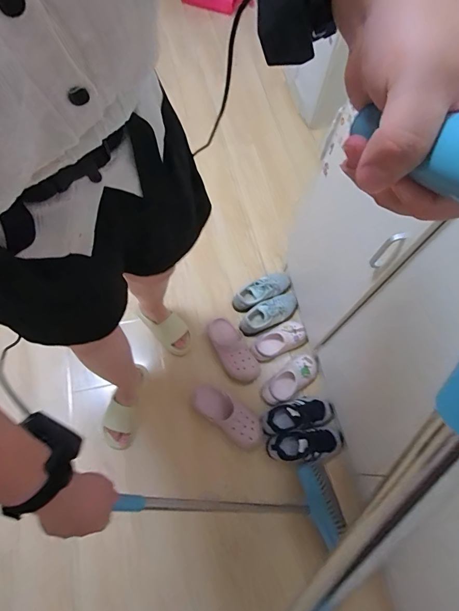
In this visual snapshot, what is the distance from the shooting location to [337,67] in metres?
1.462

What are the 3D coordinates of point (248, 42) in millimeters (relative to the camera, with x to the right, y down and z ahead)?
(102, -1423, 1871)

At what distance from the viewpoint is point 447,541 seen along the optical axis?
93.8 centimetres

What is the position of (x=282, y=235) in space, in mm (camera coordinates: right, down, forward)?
(218, -289, 1433)

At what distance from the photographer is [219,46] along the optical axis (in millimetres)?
1921

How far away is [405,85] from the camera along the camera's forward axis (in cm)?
12.9

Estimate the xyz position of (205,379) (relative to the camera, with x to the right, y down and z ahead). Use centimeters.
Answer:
(-8.0, 24.6, 115.3)

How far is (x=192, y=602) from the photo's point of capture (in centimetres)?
90.4

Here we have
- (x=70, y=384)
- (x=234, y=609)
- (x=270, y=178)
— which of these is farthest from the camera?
(x=270, y=178)

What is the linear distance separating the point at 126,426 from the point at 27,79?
1.024 meters

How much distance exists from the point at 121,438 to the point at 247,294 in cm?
61.7

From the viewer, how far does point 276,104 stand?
1.732 meters

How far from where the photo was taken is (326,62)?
151.4 centimetres

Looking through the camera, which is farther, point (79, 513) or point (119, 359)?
point (119, 359)

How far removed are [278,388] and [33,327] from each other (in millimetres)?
781

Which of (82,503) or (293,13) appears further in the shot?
(82,503)

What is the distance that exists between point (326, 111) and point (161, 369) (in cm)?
135.7

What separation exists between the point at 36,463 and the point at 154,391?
2.730 ft

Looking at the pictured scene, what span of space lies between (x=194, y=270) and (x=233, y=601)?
1.004 meters

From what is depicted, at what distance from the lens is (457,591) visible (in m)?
0.888

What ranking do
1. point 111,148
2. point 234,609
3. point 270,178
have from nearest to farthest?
point 111,148 < point 234,609 < point 270,178

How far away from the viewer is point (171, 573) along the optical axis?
913 mm

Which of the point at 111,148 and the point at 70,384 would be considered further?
the point at 70,384
